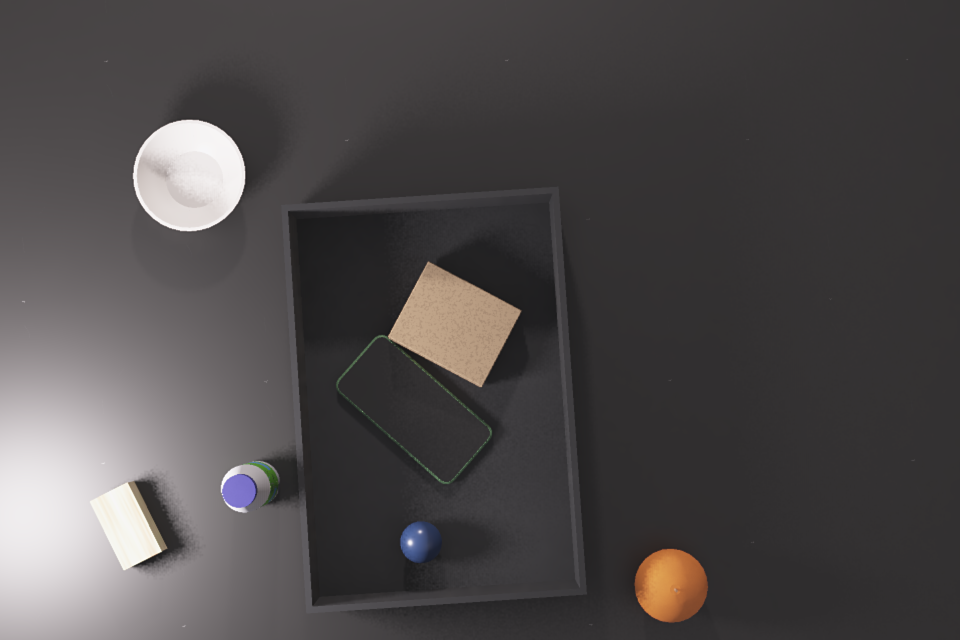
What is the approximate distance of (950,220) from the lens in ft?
5.183

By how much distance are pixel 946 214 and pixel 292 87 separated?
65.5 centimetres

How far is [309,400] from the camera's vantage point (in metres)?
1.567

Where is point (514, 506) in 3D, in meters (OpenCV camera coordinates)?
(0.034, 0.181, 1.563)

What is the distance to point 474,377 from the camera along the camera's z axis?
153.8 cm

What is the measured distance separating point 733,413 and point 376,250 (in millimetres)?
384

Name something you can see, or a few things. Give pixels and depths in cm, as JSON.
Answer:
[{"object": "phone", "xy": [414, 409], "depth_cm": 155.8}, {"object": "bottle", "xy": [250, 486], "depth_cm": 143.9}]

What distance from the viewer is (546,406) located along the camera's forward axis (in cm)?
156.7

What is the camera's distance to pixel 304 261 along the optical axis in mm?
1573

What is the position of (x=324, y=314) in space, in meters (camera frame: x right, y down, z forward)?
(-0.152, -0.005, 1.571)

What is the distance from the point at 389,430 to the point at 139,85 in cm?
42.0

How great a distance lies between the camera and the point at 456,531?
1561 mm

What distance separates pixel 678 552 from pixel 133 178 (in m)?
0.641

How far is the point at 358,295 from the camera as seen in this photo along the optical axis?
1.572 metres

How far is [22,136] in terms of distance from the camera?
158.1 centimetres
